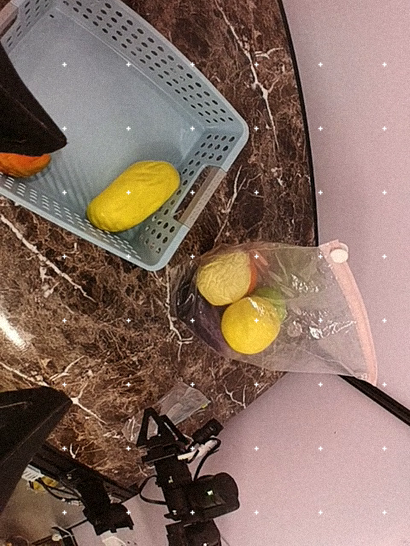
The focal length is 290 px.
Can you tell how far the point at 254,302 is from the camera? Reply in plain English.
Maybe 374 millimeters.
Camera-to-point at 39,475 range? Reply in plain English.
The camera is 445 millimeters from the point at 39,475.
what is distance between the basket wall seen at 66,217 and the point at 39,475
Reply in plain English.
roughly 567 millimeters
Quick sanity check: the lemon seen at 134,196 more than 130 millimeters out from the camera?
Yep.
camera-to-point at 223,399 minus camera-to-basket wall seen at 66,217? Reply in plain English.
The gap is 404 millimeters.
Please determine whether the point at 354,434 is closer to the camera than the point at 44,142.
Nope.
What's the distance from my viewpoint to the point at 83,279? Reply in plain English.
I'd estimate 370 millimeters.
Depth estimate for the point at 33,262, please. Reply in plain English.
About 323 millimeters from the camera.
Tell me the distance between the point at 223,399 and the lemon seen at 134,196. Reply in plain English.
Roughly 565 millimeters in a straight line.
